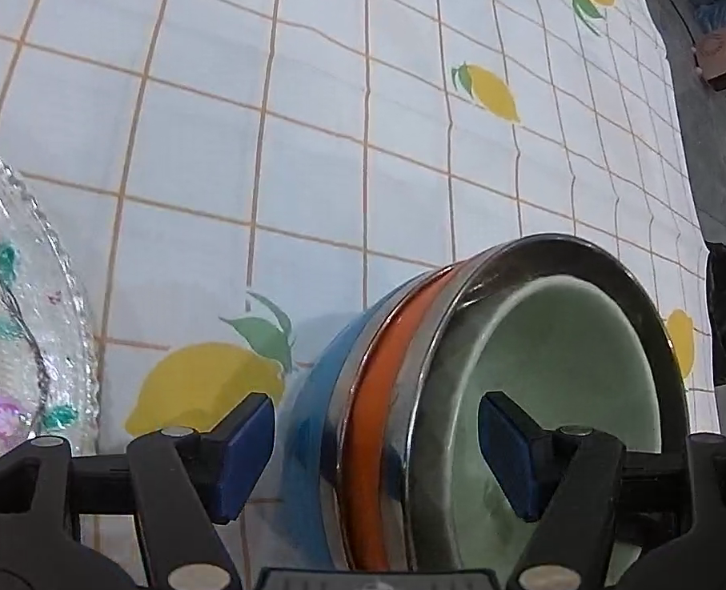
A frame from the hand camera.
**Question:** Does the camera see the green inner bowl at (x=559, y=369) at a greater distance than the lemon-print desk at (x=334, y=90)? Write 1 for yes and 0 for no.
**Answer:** 0

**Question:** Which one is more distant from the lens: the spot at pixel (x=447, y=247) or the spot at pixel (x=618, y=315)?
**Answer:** the spot at pixel (x=447, y=247)

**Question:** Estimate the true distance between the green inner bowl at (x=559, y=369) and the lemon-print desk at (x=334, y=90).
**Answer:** 15.4 centimetres

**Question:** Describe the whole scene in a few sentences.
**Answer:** A stack of nested bowls with metal rims, in blue, orange and pale green, sits on a white cloth with orange grid lines and yellow lemons. Part of a clear textured glass dish with colourful spots shows at the left edge. Two dark gripper fingers reach in from the bottom, in front of the bowls.

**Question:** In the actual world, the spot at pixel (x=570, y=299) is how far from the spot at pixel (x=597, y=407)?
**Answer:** 4.1 centimetres

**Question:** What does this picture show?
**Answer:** It shows a robot gripper close to a stack of colourful bowls on a lemon-patterned tablecloth.

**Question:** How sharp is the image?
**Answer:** It is a little soft and grainy, but the main things are easy to make out.

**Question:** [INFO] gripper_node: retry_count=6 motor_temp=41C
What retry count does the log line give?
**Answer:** The log line gives a retry count of 6.

